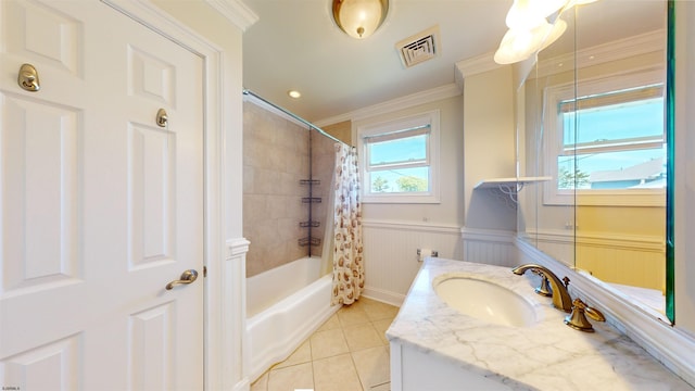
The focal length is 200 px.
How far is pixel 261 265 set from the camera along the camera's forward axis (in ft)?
7.01

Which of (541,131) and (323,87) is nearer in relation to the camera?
(541,131)

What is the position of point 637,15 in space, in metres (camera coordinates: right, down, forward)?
(0.86, -0.53, 0.60)

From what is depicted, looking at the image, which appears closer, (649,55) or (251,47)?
(649,55)

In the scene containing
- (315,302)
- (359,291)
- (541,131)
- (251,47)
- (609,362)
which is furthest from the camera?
(359,291)

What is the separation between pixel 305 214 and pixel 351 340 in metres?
1.54

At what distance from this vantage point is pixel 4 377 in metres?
0.58

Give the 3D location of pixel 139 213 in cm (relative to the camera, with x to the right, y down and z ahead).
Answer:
(-83, 7, 81)

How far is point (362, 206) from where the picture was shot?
7.93 ft

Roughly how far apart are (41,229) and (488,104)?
2.41 meters

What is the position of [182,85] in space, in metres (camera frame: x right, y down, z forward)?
(-0.77, -0.51, 0.95)

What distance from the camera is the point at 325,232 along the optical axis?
254 cm

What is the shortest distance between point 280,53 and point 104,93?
1.08 meters

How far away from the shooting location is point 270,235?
89.2 inches

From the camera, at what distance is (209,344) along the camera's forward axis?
102 centimetres

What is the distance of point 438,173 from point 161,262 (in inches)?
82.4

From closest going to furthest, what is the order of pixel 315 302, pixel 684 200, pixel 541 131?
pixel 684 200, pixel 541 131, pixel 315 302

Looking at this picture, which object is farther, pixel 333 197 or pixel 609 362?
pixel 333 197

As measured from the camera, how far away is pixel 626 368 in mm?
482

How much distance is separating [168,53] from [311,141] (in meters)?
1.86

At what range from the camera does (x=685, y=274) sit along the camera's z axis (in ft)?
1.33

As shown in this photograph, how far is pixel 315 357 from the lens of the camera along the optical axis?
145cm

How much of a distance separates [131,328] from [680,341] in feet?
5.24
